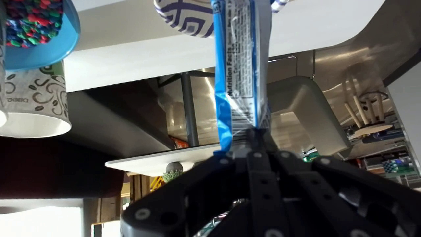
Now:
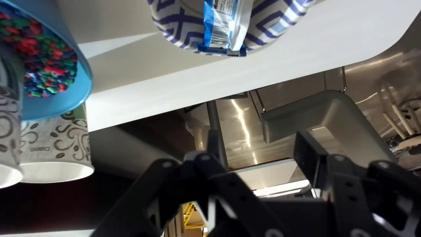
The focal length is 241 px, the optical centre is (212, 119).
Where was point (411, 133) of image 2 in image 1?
[366, 123]
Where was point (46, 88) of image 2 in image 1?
[27, 38]
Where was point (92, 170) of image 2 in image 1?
[69, 126]
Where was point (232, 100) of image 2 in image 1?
[206, 79]
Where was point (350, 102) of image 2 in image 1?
[317, 89]
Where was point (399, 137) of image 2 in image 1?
[355, 126]
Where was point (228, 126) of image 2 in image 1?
[200, 105]
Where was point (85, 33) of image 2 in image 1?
out of view
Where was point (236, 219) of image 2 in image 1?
on the gripper
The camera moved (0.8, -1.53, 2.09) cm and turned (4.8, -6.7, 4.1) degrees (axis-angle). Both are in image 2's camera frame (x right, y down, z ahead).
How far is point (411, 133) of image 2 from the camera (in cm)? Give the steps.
In image 1: (366, 123)
Lens distortion: small
With the camera's turn undone = (366, 123) rotated by (-4.8, 6.7, -4.1) degrees = (410, 131)
Shift in y = 131 - 133 = -2 px, too small to triangulate
Depth by eye ≈ 270.4 cm
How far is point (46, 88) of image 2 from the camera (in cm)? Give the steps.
In image 1: (27, 38)
Lens distortion: small
With the camera's turn undone = (27, 38) rotated by (-4.8, 6.7, -4.1) degrees = (67, 76)
Shift in x = 67 - 46 = 21 px
Pixels from centre = 67 - 212 = -145 px
Depth = (focal length * move right - pixels from centre * move ahead) / shift = (241 * 0.8 - (-145) * 2.09) / 21 = (192.8 - (-303.05)) / 21 = 495.85 / 21 = 23.6 cm
